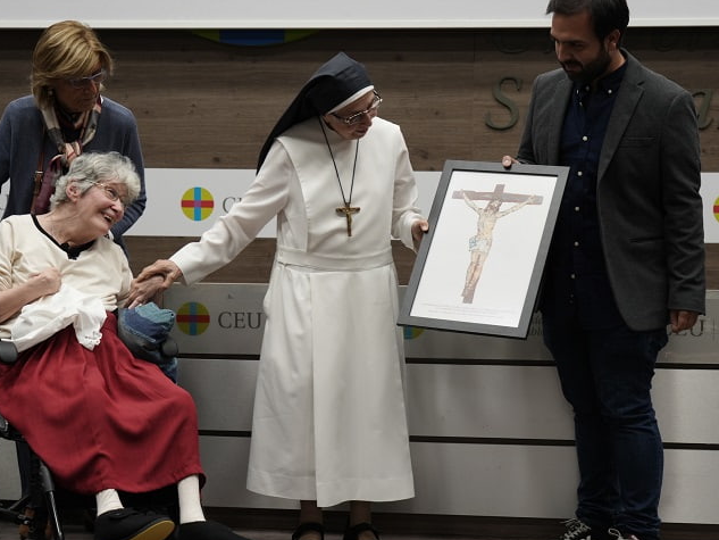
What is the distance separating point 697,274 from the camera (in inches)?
121

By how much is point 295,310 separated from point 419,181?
1366 mm

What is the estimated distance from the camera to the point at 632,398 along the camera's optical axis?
3.19m

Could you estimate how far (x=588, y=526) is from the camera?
11.5 feet

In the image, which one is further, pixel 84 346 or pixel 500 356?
pixel 500 356

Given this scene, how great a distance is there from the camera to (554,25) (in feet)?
9.98

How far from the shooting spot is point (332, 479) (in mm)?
3372

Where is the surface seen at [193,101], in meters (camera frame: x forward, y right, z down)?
(4.70, -0.68, -0.69)

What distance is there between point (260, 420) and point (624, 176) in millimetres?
1273

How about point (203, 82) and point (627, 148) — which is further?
point (203, 82)

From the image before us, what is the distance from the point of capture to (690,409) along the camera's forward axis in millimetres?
3635

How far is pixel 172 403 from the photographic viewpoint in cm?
298

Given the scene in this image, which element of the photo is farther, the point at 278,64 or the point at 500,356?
the point at 278,64

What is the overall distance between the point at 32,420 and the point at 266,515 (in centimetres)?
114

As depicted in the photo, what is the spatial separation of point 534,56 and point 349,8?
75 centimetres

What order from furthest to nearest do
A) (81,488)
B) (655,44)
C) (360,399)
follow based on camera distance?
(655,44), (360,399), (81,488)

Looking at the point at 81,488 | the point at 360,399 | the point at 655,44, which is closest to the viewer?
the point at 81,488

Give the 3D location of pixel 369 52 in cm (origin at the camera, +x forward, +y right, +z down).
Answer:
(457, 4, -86)

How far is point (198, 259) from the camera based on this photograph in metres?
3.34

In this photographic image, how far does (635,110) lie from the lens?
3063mm

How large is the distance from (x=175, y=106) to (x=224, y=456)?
162cm

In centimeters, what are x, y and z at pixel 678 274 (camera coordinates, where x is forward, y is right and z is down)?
(308, 85, 1)

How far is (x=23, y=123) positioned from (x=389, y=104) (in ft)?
5.55
